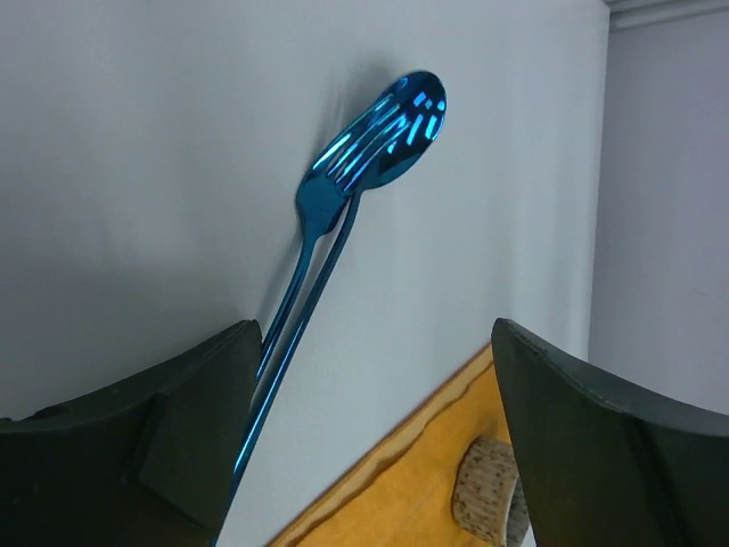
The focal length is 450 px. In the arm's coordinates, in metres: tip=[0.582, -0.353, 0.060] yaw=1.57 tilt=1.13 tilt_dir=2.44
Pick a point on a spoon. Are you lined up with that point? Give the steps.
Spoon: pixel (401, 143)
Spot straight below the gripper: (311, 320)
Gap right in the picture ~ 0.031 m
Gap up in the picture ~ 0.067 m
Picture right, in the arm's axes = (cos(yaw), sin(yaw)) = (cos(1.57), sin(1.57)) = (0.001, 1.000)
Picture up, in the arm's axes = (-sin(yaw), cos(yaw)) = (-1.000, 0.001)
Move = gap right * picture right + gap up * picture up = 0.031 * (0.001, 1.000) + 0.067 * (-1.000, 0.001) = (-0.067, 0.031) m
New position = tip + move = (0.582, -0.353) + (-0.067, 0.031) = (0.515, -0.322) m
Length of the move = sqrt((-0.067)**2 + 0.031**2) = 0.074 m
Lined up (within 0.02 m)? 0.074 >= 0.02, so no
